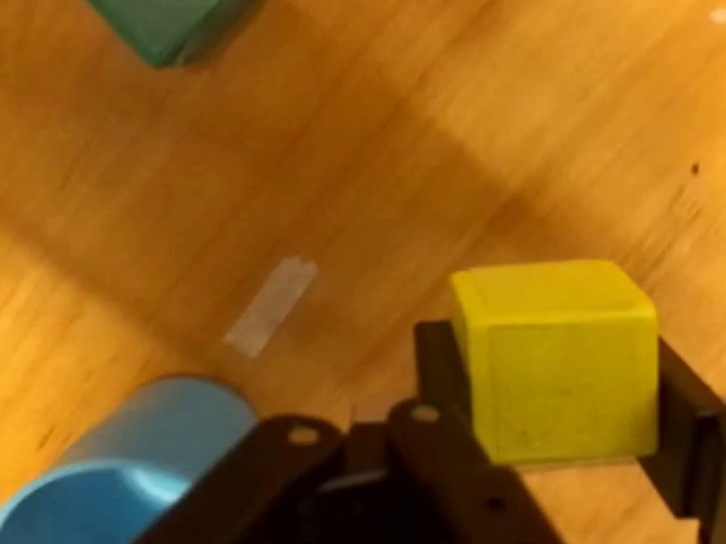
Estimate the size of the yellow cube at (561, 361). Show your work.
Physical span ≈ 3.4 cm
Edges: (466, 366), (656, 357)
Span in the image = √((656 − 466)² + (366 − 357)²) = 190 px
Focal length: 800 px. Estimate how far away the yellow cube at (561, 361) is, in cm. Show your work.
Distance from the camera = focal length × physical span / span in the image = 800 × 3.4 / 190 = 14.3 cm
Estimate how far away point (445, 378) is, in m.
0.141
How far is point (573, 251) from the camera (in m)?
0.264
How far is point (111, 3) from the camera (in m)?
0.213
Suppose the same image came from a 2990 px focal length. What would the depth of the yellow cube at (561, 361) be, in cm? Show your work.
Distance from the camera = focal length × physical span / span in the image = 2990 × 3.4 / 190 = 53.5 cm
